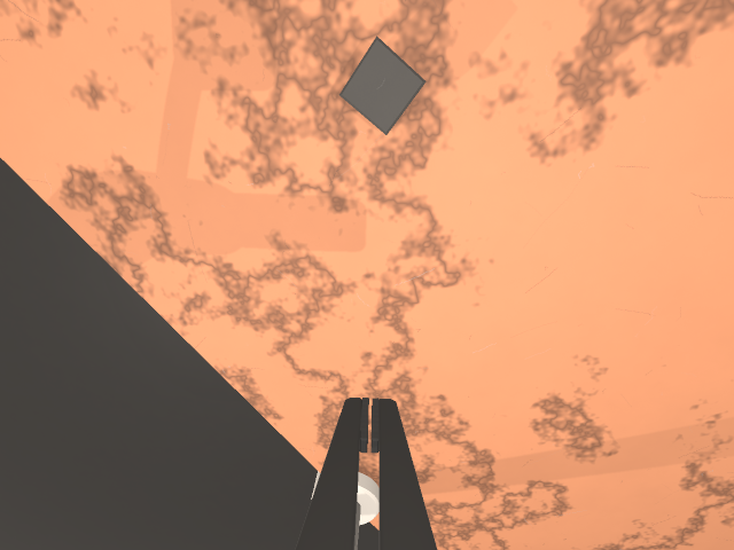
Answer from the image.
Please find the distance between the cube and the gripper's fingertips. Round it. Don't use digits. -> Nineteen centimetres
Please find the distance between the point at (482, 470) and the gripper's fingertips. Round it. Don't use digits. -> Thirty-eight centimetres
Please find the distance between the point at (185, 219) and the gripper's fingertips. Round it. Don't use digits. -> Twenty-seven centimetres
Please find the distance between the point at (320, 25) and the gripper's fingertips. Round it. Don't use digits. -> Twenty-five centimetres
